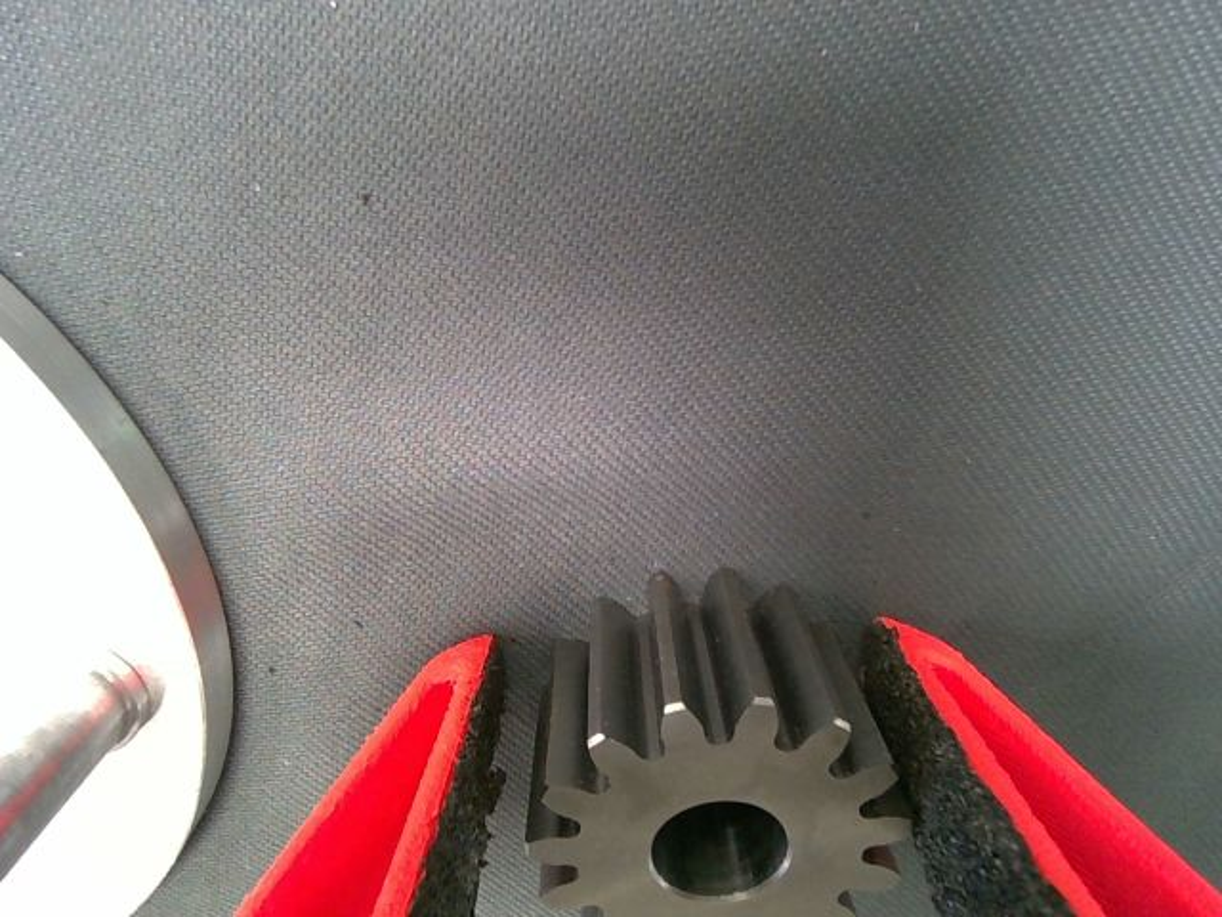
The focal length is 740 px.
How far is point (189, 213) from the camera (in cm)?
7.7
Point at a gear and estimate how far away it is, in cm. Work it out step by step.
Location: (711, 753)
Opposite edges: (537, 743), (883, 743)
Size in pixels = 883 − 537 = 346 px
Real size ≈ 3.6 cm
Depth = focal length × real size ÷ size in pixels = 740 × 3.6 ÷ 346 = 7.7 cm
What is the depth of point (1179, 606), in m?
0.098
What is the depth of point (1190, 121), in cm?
7.6
